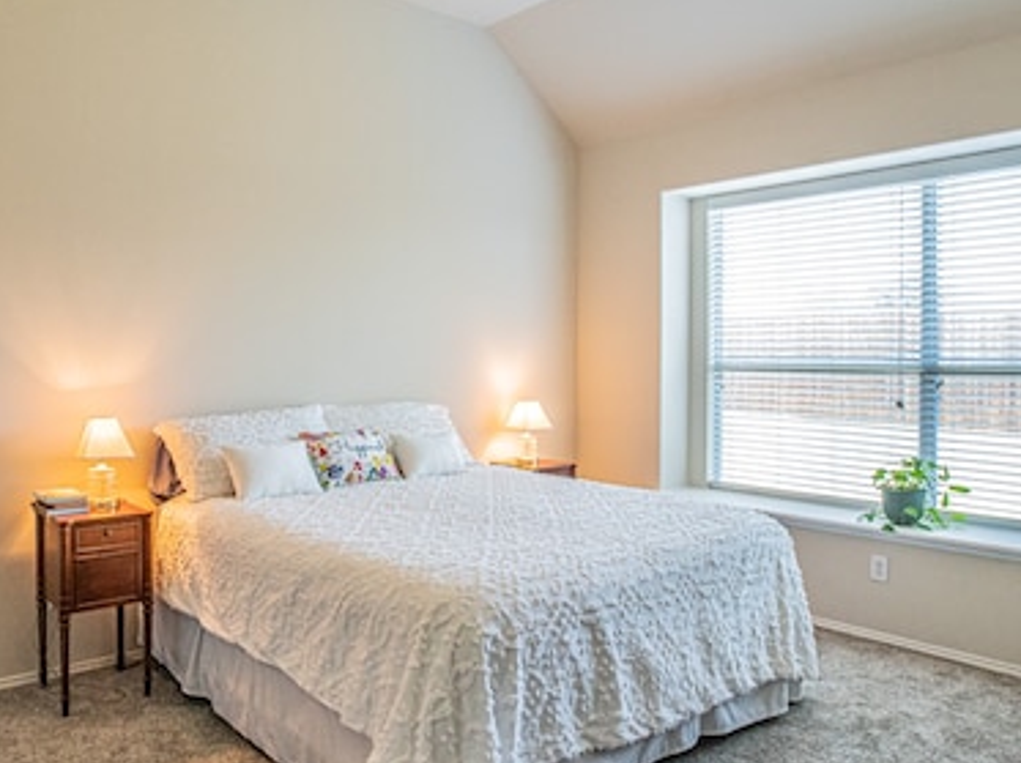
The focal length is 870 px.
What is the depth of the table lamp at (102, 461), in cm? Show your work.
Opposite edges: (96, 416), (111, 510)
Physical size ≈ 37.2 cm
Size in pixels = √((111 - 96)² + (510 - 416)²) = 95 px
Distance from the camera = focal length · physical size / size in pixels = 870 · 37.2 / 95 = 340.7 cm
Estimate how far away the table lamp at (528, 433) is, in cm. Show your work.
Opposite edges: (529, 399), (529, 469)
Physical size ≈ 39.4 cm
Size in pixels = 469 - 399 = 70 px
Distance from the camera = focal length · physical size / size in pixels = 870 · 39.4 / 70 = 489.7 cm
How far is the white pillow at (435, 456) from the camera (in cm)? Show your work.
Opposite edges: (394, 457), (467, 450)
Physical size ≈ 34.1 cm
Size in pixels = √((467 - 394)² + (457 - 450)²) = 73 px
Distance from the camera = focal length · physical size / size in pixels = 870 · 34.1 / 73 = 406.4 cm
